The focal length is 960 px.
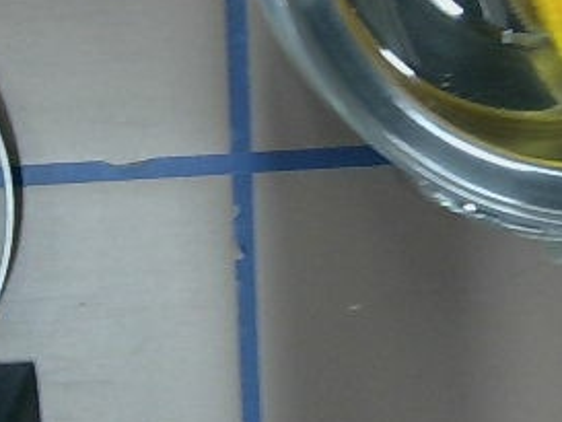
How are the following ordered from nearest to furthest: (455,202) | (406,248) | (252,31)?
(455,202), (252,31), (406,248)

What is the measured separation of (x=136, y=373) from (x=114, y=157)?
0.346 ft

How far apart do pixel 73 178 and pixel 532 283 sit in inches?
8.62

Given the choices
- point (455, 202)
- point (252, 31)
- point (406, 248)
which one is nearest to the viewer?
point (455, 202)

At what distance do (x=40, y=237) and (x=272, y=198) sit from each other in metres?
0.109

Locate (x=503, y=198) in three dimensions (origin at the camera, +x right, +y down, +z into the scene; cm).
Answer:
(7.1, -0.4, 31.0)

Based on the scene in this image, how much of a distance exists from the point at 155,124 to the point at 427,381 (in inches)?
7.04

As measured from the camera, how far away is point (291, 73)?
1.402 feet

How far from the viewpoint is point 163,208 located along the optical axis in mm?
441

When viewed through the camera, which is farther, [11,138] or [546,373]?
[546,373]

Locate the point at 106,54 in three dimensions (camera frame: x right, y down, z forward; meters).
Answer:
(-0.078, -0.069, 0.422)

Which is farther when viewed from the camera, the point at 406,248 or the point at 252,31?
the point at 406,248

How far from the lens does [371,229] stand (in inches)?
17.63

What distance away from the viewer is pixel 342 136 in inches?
17.15

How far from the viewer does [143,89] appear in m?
0.426

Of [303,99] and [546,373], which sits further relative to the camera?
[546,373]

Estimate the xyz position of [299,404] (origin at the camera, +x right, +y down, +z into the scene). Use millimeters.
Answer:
(9, 93, 470)

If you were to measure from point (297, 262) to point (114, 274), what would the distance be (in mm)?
85

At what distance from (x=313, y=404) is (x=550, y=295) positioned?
4.87 inches

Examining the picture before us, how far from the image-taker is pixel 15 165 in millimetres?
434

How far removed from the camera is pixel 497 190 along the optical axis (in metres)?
0.310

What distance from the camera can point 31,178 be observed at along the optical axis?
435mm

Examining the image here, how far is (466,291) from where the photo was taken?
458 millimetres
